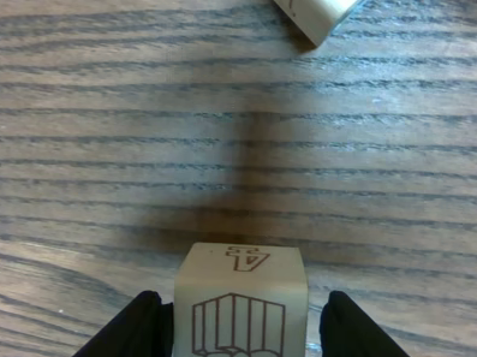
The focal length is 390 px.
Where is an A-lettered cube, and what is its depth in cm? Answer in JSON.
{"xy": [240, 283], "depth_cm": 8.6}
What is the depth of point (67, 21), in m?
0.112
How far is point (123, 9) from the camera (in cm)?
11.0
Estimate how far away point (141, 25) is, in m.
0.110
